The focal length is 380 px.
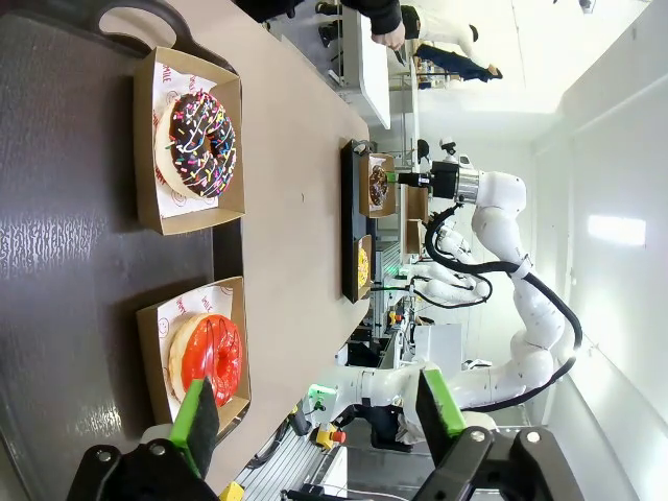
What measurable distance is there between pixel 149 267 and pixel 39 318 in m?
0.11

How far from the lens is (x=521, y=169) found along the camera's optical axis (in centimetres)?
403.2

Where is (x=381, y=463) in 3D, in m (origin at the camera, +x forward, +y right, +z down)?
(3.384, 0.542, 2.063)

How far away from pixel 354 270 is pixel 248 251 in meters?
0.43

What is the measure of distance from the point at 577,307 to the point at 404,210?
77.09 inches

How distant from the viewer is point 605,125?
2.25m

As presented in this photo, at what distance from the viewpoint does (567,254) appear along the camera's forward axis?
317.6cm

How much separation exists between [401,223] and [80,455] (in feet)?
7.62

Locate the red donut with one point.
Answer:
(209,355)

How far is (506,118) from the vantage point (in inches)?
136.52

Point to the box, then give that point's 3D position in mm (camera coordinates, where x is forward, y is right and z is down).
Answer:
(157, 359), at (268, -133, 79)

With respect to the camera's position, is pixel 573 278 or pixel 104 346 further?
pixel 573 278

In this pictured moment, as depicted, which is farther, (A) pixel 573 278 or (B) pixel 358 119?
(A) pixel 573 278

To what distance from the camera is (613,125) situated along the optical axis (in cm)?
212.3

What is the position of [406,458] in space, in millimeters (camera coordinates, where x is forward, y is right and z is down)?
(3371, 792, 2010)

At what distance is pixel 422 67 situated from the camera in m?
3.63

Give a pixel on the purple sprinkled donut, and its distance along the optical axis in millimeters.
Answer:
(198, 141), 280 millimeters

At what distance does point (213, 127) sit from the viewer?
29.9 centimetres

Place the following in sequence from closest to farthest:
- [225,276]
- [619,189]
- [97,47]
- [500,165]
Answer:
[97,47] → [225,276] → [619,189] → [500,165]

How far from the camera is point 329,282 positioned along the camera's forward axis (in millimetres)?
816
